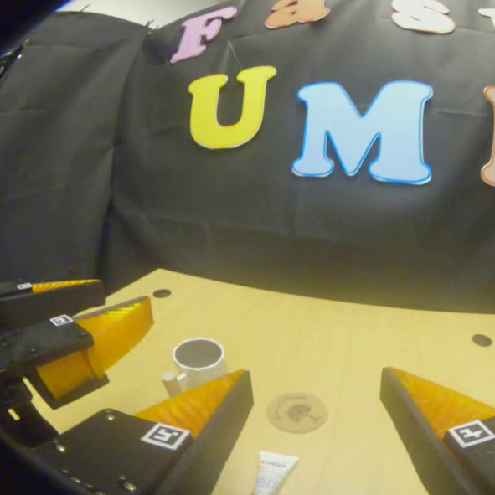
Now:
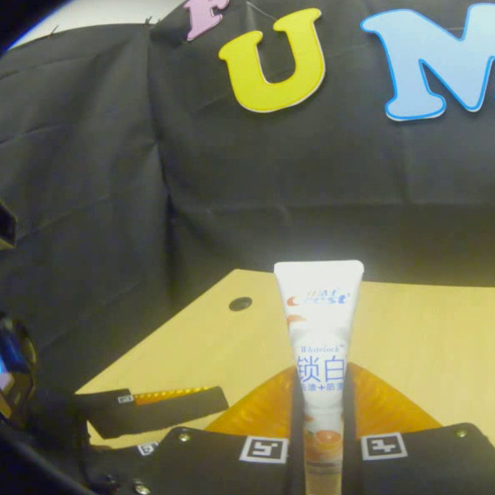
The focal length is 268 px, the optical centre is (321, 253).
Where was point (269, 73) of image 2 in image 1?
[220, 116]
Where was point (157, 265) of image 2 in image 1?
[91, 255]
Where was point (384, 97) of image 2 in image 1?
[294, 155]
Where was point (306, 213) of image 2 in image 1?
[218, 232]
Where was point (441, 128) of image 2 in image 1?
[327, 183]
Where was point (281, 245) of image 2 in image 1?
[197, 254]
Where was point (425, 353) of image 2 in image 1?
[284, 335]
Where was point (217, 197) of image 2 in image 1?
[152, 207]
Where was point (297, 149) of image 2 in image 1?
[223, 182]
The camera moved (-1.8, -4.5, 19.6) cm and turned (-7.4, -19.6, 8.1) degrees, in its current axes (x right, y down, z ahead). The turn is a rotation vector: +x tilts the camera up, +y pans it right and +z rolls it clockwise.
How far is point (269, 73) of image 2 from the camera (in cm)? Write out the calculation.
Same point in image 1: (220, 116)
Lens distortion: too large to triangulate
Estimated depth ≈ 49.8 cm
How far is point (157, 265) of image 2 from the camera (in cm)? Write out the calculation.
Same point in image 1: (91, 255)
Lens distortion: too large to triangulate
Estimated depth ≈ 76.3 cm
